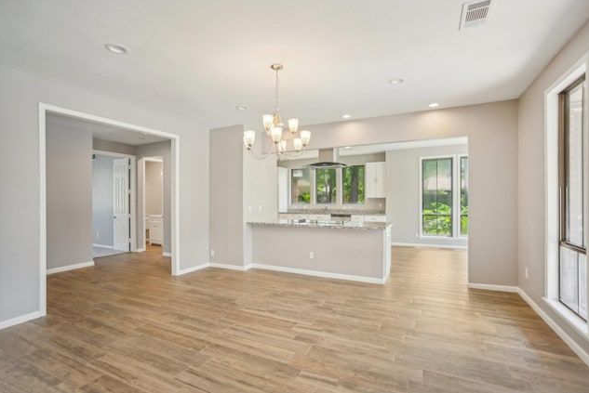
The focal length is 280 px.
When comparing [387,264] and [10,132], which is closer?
[10,132]

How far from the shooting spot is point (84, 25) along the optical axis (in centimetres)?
230

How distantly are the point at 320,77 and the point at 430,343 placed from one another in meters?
3.03

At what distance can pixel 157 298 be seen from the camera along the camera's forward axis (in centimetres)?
390

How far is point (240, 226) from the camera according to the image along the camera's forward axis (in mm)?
5408

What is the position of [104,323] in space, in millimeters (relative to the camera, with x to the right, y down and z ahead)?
(-2086, 1400, 3109)

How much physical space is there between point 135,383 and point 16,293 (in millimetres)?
2187

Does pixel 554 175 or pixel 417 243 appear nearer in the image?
pixel 554 175

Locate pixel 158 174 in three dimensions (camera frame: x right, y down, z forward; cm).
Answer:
(-481, -79, 1001)

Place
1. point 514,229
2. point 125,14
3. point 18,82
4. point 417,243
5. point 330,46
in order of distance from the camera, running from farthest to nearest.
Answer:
point 417,243, point 514,229, point 18,82, point 330,46, point 125,14

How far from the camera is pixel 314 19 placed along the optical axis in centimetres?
224

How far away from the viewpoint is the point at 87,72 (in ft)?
10.4

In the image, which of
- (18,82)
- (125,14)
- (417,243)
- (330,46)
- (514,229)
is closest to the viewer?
(125,14)

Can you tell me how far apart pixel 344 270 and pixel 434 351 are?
2.33m

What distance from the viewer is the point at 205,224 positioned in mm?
5683

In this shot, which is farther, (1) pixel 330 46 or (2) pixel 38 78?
(2) pixel 38 78

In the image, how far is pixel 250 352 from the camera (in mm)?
2522

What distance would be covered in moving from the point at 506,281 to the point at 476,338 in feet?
6.33

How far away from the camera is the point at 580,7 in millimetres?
2106

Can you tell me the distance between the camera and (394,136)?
15.7ft

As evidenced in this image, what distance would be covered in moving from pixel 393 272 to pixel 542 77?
357cm

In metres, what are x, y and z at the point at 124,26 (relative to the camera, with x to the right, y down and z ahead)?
(-1.40, -1.40, 2.33)

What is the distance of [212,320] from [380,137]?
3.83 metres
